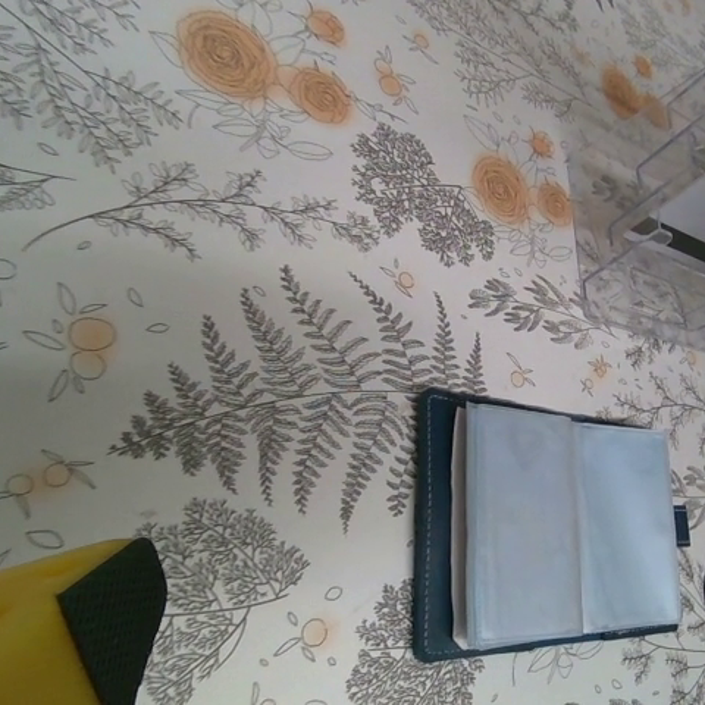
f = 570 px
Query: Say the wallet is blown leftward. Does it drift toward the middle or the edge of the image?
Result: The middle.
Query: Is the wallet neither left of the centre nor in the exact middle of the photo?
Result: Yes.
